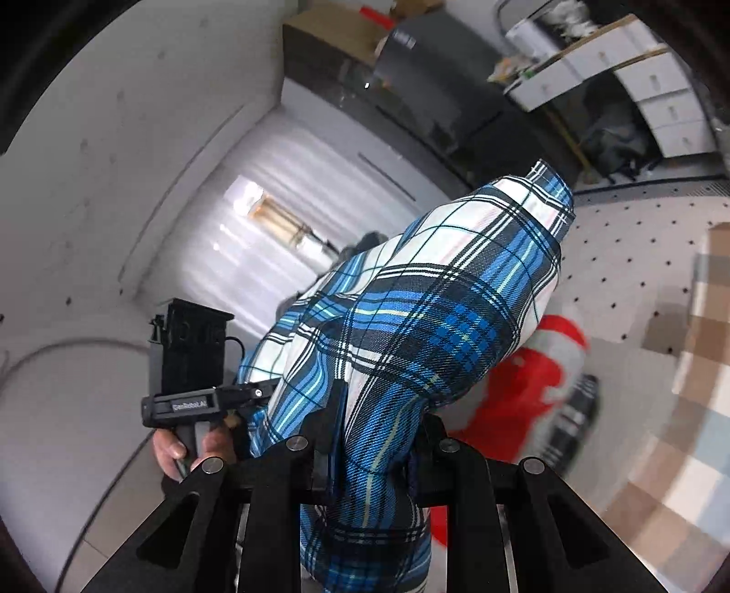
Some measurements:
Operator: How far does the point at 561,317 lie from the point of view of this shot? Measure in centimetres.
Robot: 22.2
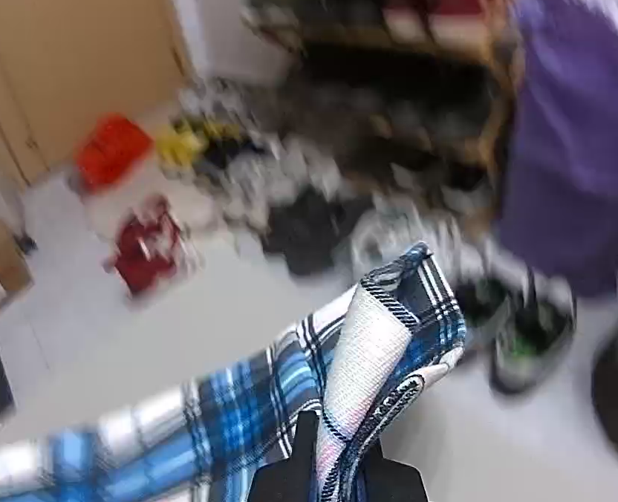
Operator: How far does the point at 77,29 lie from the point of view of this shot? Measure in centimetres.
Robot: 141.9
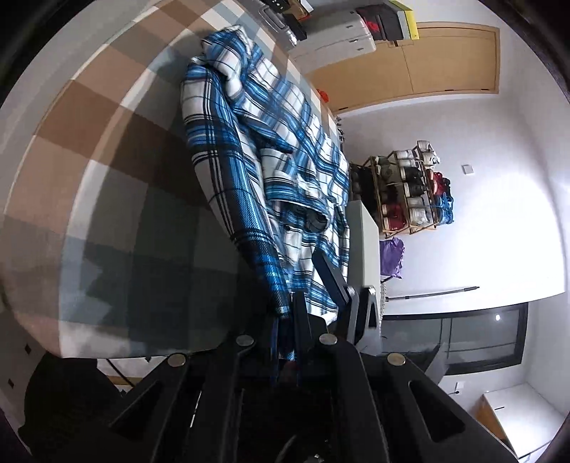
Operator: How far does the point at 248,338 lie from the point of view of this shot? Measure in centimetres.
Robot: 7.6
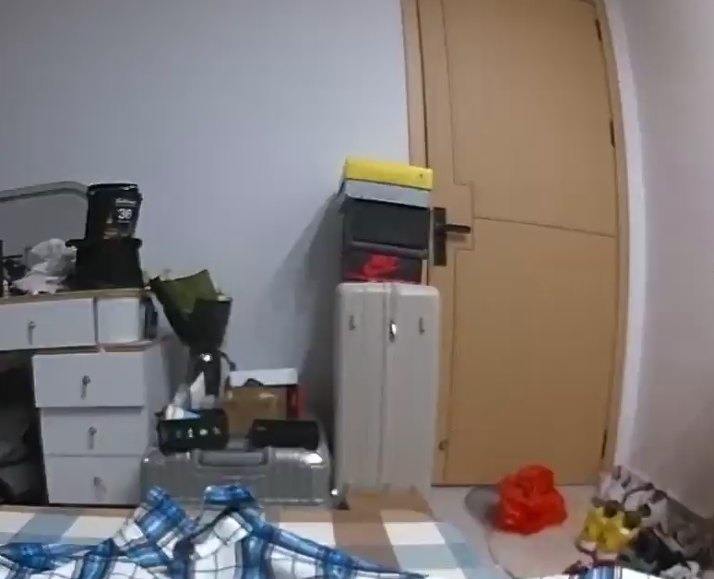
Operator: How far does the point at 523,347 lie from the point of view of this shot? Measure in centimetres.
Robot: 201.9
